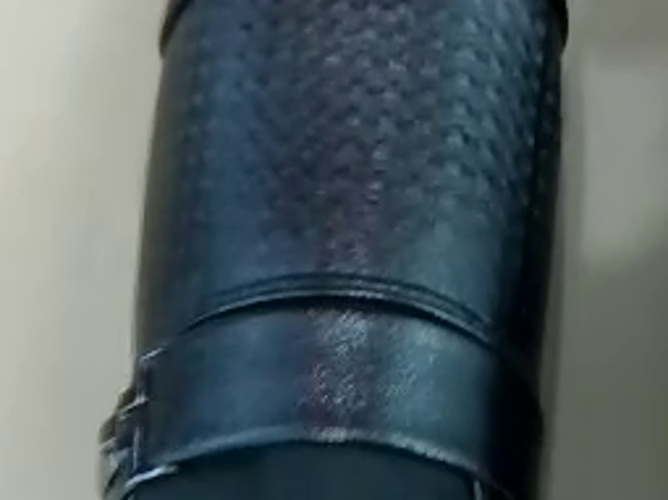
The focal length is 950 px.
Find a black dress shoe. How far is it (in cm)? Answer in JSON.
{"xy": [323, 441], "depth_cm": 13.6}
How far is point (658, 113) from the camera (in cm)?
20.5
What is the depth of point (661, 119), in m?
0.206
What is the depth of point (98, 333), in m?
0.224
